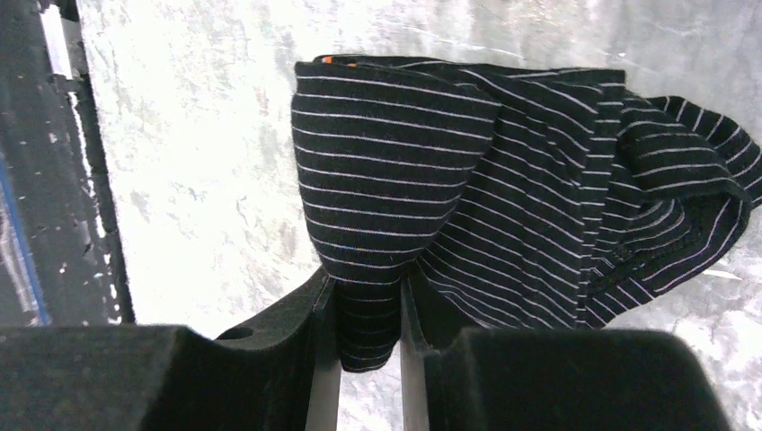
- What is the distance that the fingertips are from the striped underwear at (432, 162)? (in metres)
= 0.057
